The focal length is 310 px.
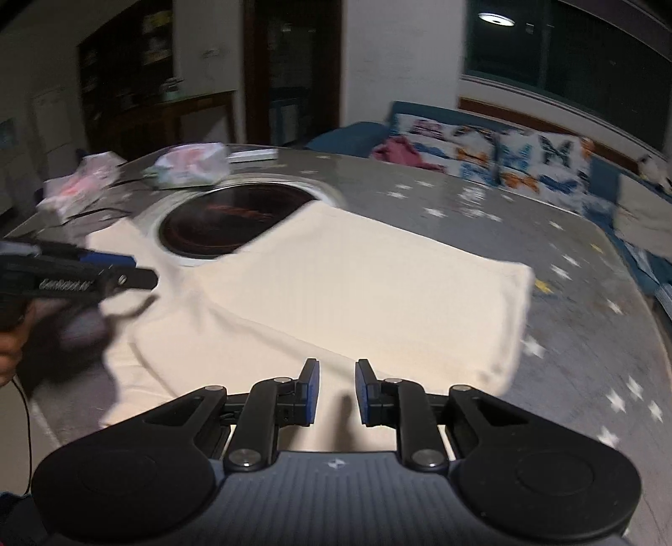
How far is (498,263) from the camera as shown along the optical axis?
0.302 m

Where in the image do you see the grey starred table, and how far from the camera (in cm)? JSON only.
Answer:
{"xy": [588, 336], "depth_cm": 23.2}

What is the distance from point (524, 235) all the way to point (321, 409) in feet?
1.243

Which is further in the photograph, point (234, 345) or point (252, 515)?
point (234, 345)

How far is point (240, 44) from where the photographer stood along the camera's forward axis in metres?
1.828

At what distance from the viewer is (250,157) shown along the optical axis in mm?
599

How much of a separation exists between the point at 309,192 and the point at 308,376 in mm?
400

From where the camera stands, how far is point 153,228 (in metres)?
0.382

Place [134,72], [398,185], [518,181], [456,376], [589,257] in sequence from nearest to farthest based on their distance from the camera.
[456,376]
[589,257]
[398,185]
[518,181]
[134,72]

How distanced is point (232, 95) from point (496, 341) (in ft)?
8.871

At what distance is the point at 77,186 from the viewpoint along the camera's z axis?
42.7 centimetres

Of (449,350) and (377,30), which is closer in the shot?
(449,350)

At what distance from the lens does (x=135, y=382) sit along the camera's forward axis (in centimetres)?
18.5

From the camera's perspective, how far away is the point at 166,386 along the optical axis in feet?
0.605

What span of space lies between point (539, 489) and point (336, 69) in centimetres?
231.4

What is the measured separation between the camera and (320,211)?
38.2cm

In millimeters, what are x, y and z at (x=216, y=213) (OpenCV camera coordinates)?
(-171, -111, 413)

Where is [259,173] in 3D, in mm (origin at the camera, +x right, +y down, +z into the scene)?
(-143, -218, 541)

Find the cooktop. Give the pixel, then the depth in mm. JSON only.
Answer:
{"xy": [227, 220], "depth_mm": 396}
